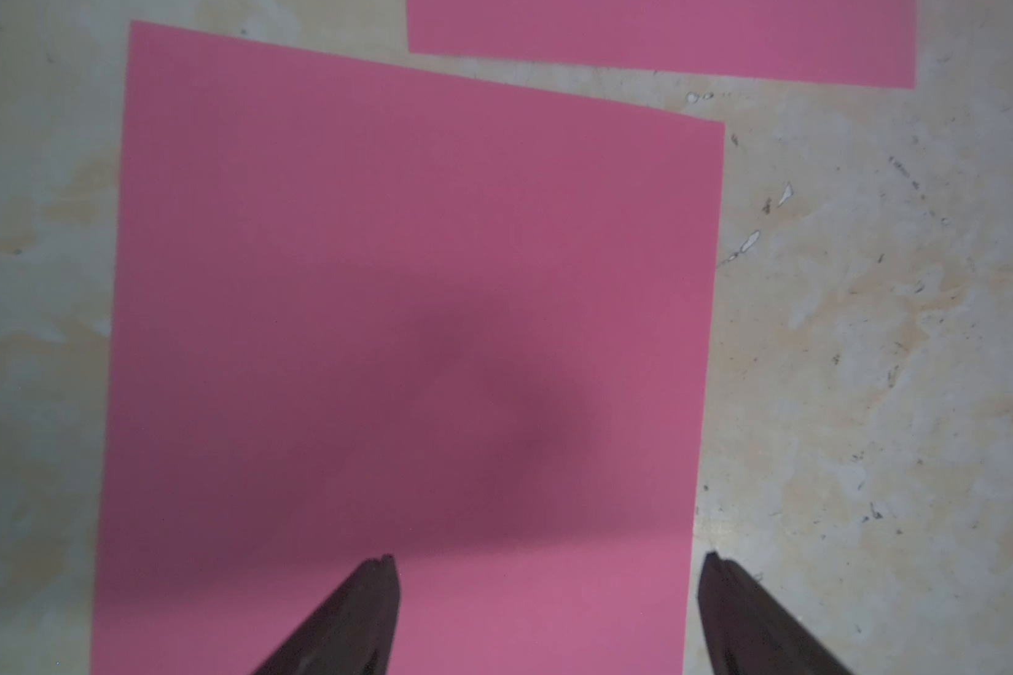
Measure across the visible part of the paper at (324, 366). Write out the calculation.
Actual size ≈ 18.5 cm
Opposite edges: (112, 353), (703, 392)
Size in the image = sqrt((703 - 112)^2 + (392 - 353)^2) = 592 px
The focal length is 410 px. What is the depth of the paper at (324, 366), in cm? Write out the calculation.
Distance = focal length * actual size / size in the image = 410 * 18.5 / 592 = 12.8 cm
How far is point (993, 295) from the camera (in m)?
0.165
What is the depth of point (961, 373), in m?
0.163
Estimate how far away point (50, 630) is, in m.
0.117
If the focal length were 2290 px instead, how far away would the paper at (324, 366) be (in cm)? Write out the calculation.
Distance = focal length * actual size / size in the image = 2290 * 18.5 / 592 = 71.6 cm
